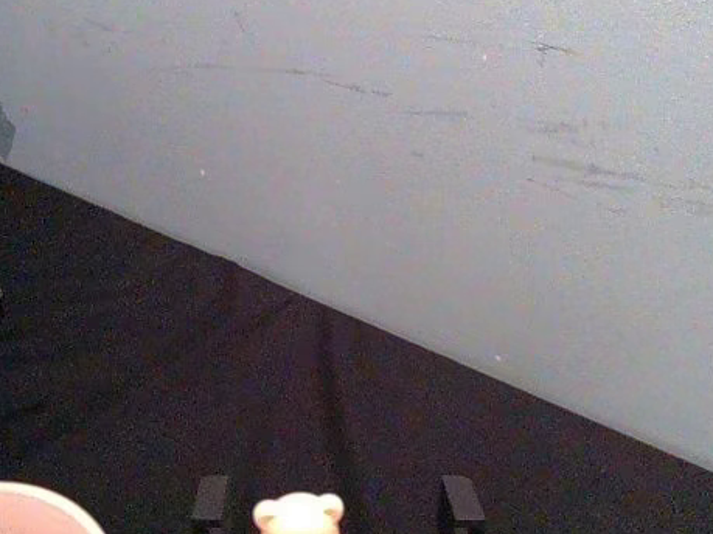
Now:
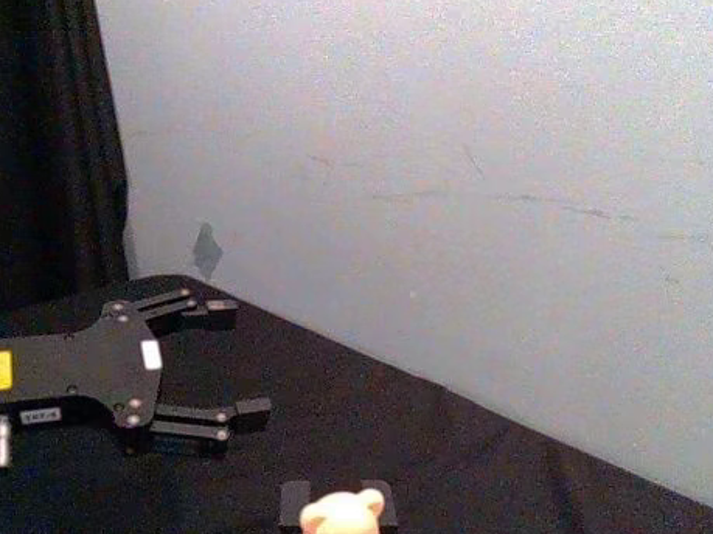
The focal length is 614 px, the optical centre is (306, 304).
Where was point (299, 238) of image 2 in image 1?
[90, 113]
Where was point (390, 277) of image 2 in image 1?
[180, 154]
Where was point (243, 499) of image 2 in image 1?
[17, 384]
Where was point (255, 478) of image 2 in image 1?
[33, 364]
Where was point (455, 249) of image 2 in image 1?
[236, 124]
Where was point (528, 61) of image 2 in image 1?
out of view
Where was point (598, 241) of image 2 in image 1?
[357, 116]
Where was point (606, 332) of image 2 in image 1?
[368, 206]
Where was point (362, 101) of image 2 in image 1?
out of view
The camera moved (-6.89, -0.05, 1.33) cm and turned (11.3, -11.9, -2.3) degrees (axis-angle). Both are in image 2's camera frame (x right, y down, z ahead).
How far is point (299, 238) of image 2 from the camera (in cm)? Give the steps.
In image 1: (90, 113)
Lens distortion: small
Corrected for the turn = (90, 113) rotated by (-11.3, 11.9, 2.3) degrees = (236, 240)
Disparity in x = 236 - 299 = -63 px
Pixels from centre = 236 - 306 = -70 px
Depth = (focal length * move right - pixels from centre * move ahead) / disparity = (614 * (-6.89) - (-70) * 1.33) / (-63) = (-4230.46 - (-93.1)) / (-63) = -4137.36 / (-63) = 65.7 cm
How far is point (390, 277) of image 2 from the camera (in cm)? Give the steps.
In image 1: (180, 154)
Lens distortion: small
Corrected for the turn = (180, 154) rotated by (-11.3, 11.9, 2.3) degrees = (315, 278)
Disparity in x = 315 - 390 = -75 px
Pixels from centre = 315 - 306 = 9 px
Depth = (focal length * move right - pixels from centre * move ahead) / disparity = (614 * (-6.89) - 9 * 1.33) / (-75) = (-4230.46 - 11.97) / (-75) = -4242.43 / (-75) = 56.6 cm
